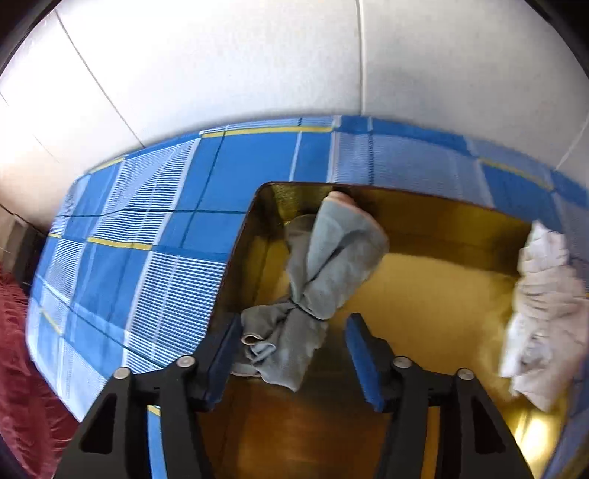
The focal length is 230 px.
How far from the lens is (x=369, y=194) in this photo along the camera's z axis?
0.14 meters

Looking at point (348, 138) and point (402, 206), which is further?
point (348, 138)

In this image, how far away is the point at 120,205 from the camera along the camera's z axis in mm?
249

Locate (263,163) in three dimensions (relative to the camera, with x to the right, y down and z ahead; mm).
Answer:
(-32, -78, 224)

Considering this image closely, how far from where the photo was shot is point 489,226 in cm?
12.9

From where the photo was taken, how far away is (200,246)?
0.20 m

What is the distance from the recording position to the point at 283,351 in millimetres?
115

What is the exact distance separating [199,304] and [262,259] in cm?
6.7

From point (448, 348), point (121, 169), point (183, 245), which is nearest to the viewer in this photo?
point (448, 348)

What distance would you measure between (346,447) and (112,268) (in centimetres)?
29.0

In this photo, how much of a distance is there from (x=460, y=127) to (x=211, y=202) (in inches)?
13.12

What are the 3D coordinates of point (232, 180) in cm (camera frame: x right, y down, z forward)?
(-6.3, -6.1, 22.3)

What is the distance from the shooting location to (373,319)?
0.14 m

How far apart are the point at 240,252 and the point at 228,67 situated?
24.9cm

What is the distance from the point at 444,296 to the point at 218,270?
181 millimetres

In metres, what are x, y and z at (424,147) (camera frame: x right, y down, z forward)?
(0.139, -0.101, 0.203)

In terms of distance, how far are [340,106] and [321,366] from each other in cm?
29.1

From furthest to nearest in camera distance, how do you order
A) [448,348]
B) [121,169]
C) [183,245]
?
1. [121,169]
2. [183,245]
3. [448,348]

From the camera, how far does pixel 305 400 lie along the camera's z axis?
126mm

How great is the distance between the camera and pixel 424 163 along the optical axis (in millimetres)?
194

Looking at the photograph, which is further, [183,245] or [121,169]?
[121,169]

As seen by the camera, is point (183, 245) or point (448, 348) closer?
point (448, 348)

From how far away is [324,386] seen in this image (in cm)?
12.9
